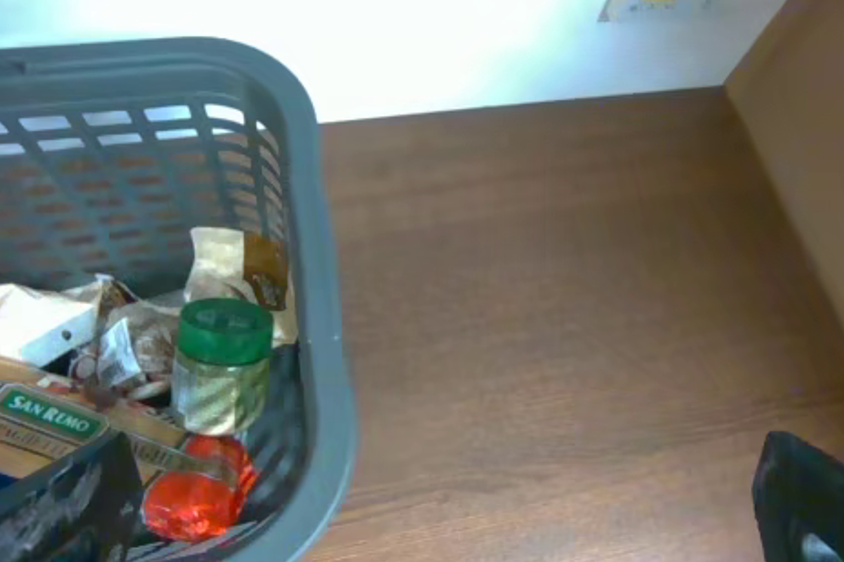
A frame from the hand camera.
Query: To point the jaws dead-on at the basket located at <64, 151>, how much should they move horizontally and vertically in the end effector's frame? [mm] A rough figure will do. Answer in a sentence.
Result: In the gripper frame, pointing the fingers straight at the basket located at <64, 151> calls for a shift of 263 mm left and 34 mm down.
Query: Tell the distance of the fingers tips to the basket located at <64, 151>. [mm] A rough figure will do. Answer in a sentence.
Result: From the fingertips, the distance to the basket located at <64, 151> comes to 407 mm.
